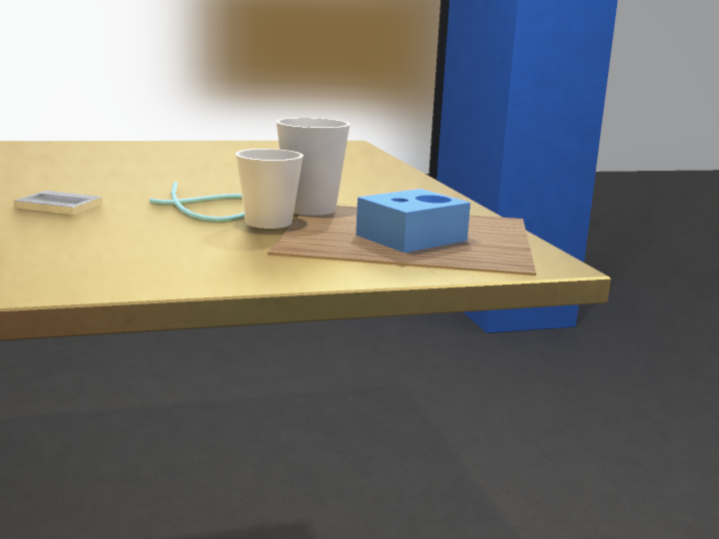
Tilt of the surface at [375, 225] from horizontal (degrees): 90
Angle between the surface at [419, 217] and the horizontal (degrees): 90
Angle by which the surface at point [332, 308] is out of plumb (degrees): 0
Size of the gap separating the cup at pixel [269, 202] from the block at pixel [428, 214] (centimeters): 7.3
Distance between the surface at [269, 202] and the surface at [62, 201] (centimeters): 26.7
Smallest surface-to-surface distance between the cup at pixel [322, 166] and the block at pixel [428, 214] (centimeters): 8.5
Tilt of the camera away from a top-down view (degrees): 73
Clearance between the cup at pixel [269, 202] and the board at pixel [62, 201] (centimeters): 18.8
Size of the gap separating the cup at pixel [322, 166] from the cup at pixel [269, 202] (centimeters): 0.8
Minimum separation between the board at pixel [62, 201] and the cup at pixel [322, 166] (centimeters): 21.7
